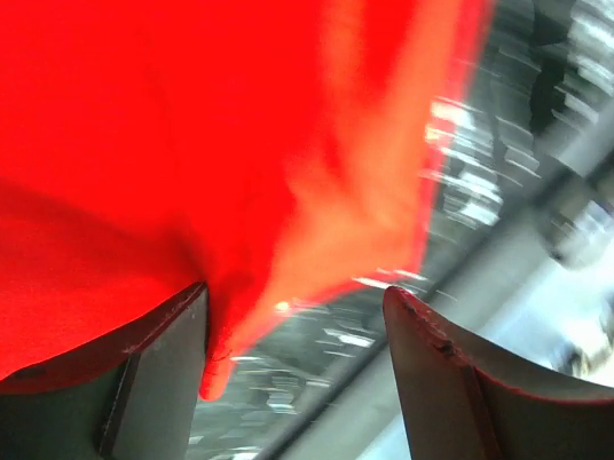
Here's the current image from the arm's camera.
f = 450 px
(1) the depth at point 329,388 in inches? Just the number.
Solution: 11.3
(2) From where the camera sits, does point 565,82 lie nearer than point 293,175?
Solution: no
(3) Could you estimate how far point 509,318 is from the camera in inches? Just the number.
Solution: 16.1
(4) What is the direct line distance between point 119,345 and point 202,447 in inches? Just the number.
Solution: 7.1
(5) Need depth of point 317,105 from the camera. (Unit: inches) Just the number.
Solution: 5.7
